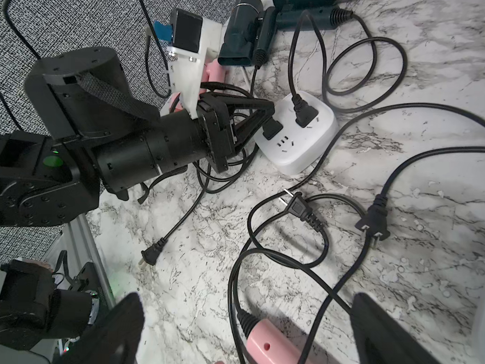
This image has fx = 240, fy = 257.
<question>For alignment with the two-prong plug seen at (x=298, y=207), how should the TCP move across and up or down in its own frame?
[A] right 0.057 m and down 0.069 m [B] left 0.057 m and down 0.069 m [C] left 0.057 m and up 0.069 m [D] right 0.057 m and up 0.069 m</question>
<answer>A</answer>
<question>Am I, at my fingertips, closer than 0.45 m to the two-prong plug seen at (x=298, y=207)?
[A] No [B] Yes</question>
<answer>B</answer>
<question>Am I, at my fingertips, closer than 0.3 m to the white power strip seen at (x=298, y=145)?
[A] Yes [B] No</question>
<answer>A</answer>
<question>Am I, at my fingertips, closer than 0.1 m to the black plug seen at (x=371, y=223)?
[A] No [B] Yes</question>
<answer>A</answer>
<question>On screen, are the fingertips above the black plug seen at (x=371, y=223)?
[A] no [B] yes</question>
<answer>A</answer>
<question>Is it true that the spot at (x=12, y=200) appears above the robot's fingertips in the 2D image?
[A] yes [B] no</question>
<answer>A</answer>
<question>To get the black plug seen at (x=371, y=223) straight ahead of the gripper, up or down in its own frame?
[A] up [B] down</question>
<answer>B</answer>
